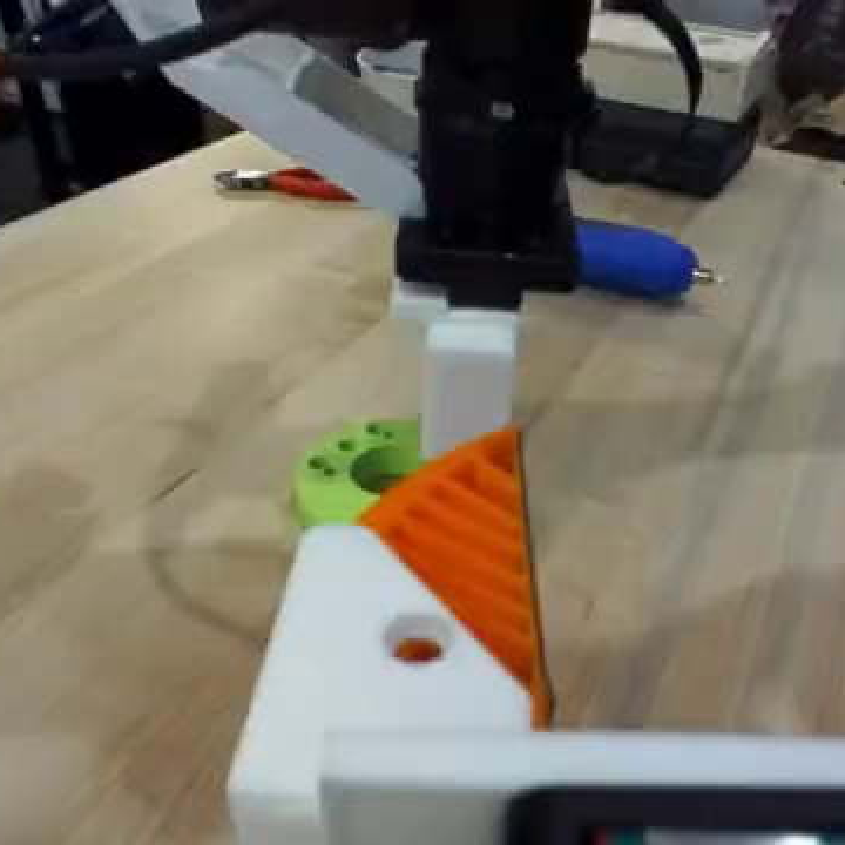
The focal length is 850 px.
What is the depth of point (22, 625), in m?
0.347
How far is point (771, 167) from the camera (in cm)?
88.0
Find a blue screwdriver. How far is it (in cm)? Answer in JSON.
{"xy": [641, 266], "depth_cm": 59.4}
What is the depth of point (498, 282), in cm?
30.2
